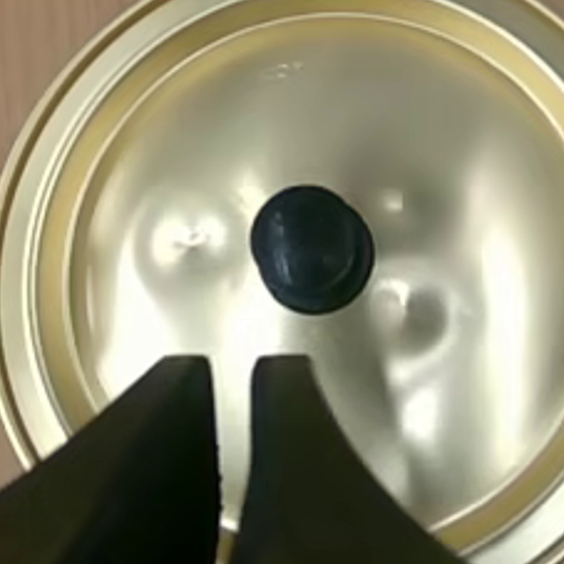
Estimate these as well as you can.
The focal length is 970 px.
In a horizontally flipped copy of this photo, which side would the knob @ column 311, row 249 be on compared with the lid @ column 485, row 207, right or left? right
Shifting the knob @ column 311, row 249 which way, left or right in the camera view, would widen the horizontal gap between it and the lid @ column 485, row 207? left
